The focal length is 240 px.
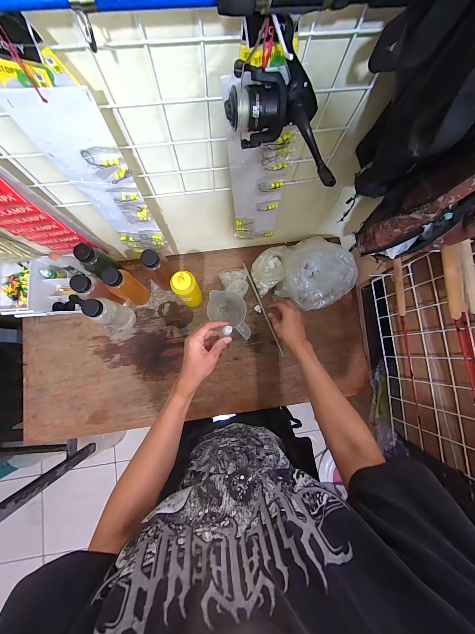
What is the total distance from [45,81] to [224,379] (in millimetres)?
647

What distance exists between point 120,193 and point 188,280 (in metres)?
0.214

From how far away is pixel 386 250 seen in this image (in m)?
0.479

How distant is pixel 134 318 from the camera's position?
713mm

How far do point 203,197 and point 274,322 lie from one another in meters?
0.339

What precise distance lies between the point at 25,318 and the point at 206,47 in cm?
78.4

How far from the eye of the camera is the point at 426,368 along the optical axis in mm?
576

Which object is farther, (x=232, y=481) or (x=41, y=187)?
(x=41, y=187)

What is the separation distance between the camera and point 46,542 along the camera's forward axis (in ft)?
4.091

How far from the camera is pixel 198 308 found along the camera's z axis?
2.404 feet

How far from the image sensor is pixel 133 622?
19.2cm

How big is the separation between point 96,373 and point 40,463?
1060mm

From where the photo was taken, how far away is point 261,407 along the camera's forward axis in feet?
2.300

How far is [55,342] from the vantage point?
704mm

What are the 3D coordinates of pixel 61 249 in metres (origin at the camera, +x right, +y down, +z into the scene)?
(-0.426, -0.164, 0.580)

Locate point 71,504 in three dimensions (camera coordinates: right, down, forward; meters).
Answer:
(-0.926, 1.042, 1.334)

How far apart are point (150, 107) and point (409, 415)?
2.770 feet

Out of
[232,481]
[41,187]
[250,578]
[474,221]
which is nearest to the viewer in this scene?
[250,578]

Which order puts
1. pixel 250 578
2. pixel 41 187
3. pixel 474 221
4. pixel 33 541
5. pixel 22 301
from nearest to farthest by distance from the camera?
pixel 250 578
pixel 474 221
pixel 41 187
pixel 22 301
pixel 33 541

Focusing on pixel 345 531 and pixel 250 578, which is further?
pixel 345 531

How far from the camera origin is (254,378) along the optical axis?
70.7 cm

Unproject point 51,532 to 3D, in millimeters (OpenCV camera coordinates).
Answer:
(-982, 1140, 1267)

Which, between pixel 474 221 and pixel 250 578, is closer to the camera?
pixel 250 578
